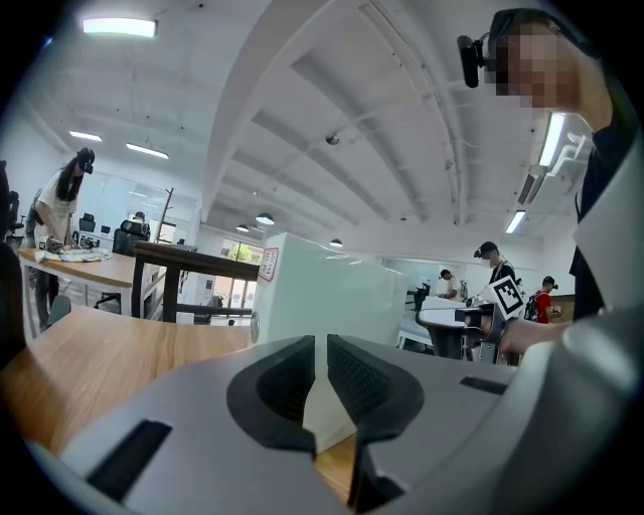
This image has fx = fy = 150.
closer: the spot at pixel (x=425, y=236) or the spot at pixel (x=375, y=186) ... the spot at pixel (x=375, y=186)
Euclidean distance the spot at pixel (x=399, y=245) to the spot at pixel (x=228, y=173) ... 22.7 feet
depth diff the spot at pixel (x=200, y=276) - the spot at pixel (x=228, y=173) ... 7.1 feet
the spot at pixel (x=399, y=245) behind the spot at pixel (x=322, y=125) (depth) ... 10.9 feet
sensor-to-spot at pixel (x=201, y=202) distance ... 11.4 feet
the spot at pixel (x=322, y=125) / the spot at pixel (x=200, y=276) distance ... 26.4 feet
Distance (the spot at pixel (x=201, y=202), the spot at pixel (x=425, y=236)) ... 24.7 feet
